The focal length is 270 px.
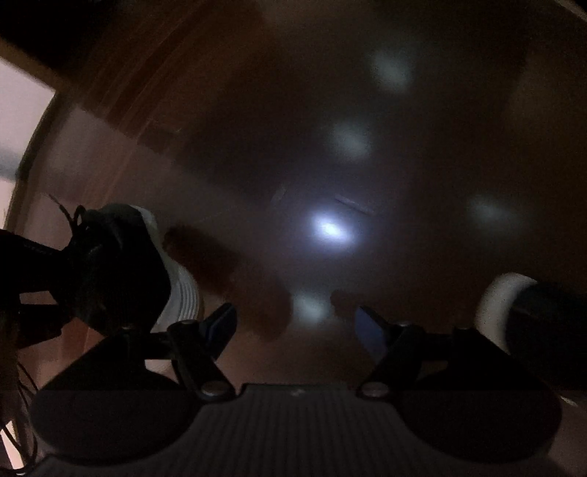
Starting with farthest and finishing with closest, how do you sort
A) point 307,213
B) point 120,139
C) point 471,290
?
point 120,139 → point 307,213 → point 471,290

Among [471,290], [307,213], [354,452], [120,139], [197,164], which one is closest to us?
[354,452]

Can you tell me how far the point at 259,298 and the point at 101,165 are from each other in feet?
1.399

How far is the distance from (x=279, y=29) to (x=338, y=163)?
282 millimetres

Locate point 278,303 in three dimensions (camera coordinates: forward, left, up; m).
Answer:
(0.271, 0.012, -0.056)

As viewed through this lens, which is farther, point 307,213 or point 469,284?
point 307,213

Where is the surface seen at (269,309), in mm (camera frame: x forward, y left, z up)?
(274, 21, -62)

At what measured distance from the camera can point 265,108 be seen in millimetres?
319

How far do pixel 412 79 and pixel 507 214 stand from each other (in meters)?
0.188

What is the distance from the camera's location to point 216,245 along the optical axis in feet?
1.005

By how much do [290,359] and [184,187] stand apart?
24.7 cm

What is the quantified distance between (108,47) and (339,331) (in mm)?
1102

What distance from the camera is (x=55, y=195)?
19.85 inches

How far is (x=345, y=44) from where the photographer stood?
0.981ft

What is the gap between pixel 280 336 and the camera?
0.265 meters

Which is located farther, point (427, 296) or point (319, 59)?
point (319, 59)

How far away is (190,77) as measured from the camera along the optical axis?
38.7 cm

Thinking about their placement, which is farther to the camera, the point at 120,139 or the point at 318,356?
the point at 120,139

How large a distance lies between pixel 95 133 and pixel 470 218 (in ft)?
2.303

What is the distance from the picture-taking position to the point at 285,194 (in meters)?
0.288

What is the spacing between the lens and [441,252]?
0.227 metres

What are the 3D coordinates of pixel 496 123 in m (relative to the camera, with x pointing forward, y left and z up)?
(0.220, -0.228, 0.137)

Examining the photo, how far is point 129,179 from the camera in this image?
38.6 centimetres
